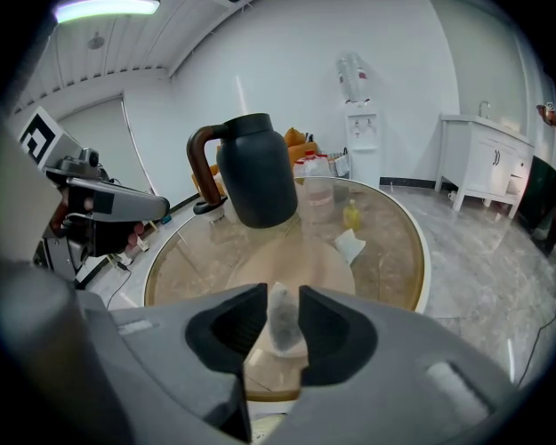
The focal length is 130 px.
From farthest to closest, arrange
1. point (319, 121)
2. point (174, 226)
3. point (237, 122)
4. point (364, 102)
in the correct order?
point (174, 226) → point (319, 121) → point (364, 102) → point (237, 122)

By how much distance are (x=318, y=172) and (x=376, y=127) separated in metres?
0.765

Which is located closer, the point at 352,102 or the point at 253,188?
the point at 253,188

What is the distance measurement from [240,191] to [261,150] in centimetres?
7.3

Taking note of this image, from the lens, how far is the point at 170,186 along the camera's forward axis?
218.1 cm

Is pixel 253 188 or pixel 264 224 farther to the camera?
pixel 264 224

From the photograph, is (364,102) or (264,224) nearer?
(264,224)

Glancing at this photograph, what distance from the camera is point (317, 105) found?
1.143 meters

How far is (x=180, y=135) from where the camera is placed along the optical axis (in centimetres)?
205.3

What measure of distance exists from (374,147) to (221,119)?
2.171 meters

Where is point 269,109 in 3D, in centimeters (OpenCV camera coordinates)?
(-11.6, -142.0, 138.1)

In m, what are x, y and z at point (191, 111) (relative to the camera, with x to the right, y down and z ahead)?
(-1.639, -2.071, 1.835)

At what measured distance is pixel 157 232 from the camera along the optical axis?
1664 mm

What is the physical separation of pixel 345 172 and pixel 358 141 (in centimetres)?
33.5

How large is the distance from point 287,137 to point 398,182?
4.338 ft

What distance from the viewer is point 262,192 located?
213 millimetres

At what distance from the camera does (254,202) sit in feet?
0.727

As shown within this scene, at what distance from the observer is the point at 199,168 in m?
0.160

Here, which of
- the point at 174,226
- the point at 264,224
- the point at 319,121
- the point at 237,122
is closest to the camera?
the point at 237,122

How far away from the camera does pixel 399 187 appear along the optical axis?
1177 mm

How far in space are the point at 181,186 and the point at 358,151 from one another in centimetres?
299.9

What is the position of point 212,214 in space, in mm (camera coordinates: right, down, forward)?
(-164, -20, 317)

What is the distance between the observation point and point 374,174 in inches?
41.60
